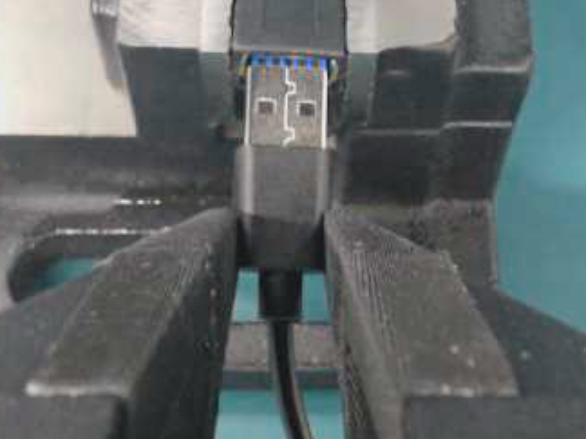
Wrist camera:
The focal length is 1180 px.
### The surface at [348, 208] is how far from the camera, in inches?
The camera is 8.6 in from the surface at [348, 208].

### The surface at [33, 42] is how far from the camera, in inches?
The camera is 8.4 in from the surface at [33, 42].

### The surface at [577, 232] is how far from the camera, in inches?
The camera is 8.9 in from the surface at [577, 232].

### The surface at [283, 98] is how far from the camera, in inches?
The camera is 6.9 in from the surface at [283, 98].

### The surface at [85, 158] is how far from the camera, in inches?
The camera is 8.1 in from the surface at [85, 158].

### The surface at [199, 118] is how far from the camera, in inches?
The camera is 7.6 in from the surface at [199, 118].

